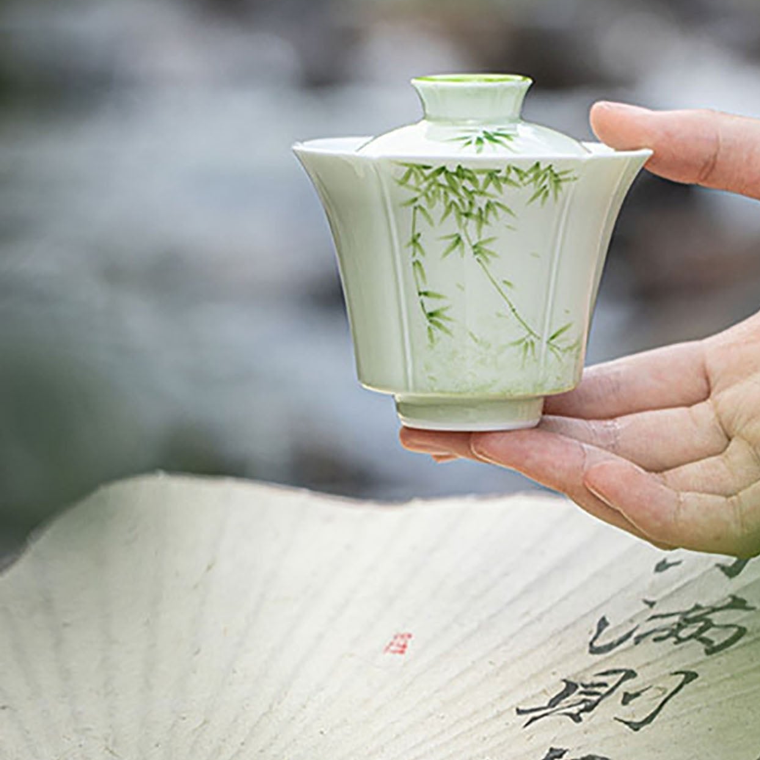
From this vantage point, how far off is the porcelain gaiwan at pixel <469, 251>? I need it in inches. about 21.7 in
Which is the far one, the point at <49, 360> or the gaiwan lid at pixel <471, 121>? the gaiwan lid at pixel <471, 121>
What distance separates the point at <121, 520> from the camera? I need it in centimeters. about 64.4 cm
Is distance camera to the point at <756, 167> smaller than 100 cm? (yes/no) yes
